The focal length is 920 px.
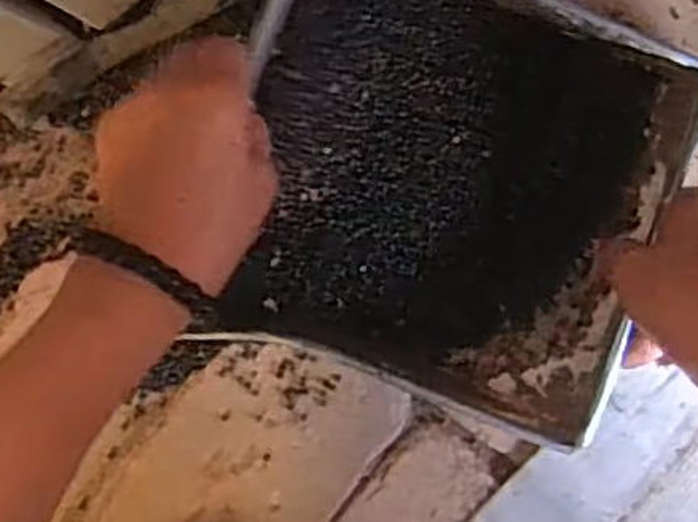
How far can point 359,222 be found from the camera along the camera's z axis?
1.655 ft

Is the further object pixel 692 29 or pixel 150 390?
pixel 150 390

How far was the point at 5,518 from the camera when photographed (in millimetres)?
332

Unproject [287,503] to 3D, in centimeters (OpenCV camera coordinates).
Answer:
(-3.3, 13.5, 53.9)

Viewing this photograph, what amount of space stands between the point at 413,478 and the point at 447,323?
0.091 m

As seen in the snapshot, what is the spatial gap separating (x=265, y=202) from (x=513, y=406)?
0.190 metres

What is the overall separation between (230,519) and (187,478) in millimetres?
34

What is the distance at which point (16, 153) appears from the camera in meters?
0.544

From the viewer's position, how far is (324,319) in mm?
505

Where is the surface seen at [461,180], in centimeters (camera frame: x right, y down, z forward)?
(6.2, -4.5, 49.9)

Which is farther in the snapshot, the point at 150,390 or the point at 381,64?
the point at 150,390

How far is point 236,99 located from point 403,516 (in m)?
0.266

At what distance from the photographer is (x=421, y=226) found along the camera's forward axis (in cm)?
50.2

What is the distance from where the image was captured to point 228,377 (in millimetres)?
536

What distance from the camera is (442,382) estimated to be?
50.7cm

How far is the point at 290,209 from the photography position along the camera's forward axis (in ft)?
1.651

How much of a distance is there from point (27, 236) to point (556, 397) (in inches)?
12.28

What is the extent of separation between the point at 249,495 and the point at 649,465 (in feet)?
0.738

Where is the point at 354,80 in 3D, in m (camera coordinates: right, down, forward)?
(0.003, -0.099, 0.494)

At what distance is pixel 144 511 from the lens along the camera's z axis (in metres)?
0.547
